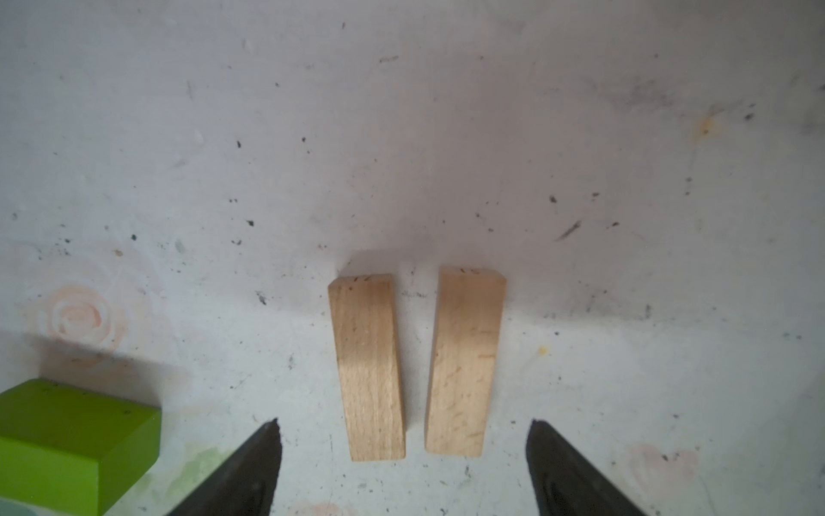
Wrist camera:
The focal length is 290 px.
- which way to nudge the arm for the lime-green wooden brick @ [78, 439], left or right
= left
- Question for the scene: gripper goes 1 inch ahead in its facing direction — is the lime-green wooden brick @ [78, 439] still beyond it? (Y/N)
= N
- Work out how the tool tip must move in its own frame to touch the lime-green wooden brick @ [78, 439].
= left: 0.131 m / down: 0.021 m / forward: 0.015 m
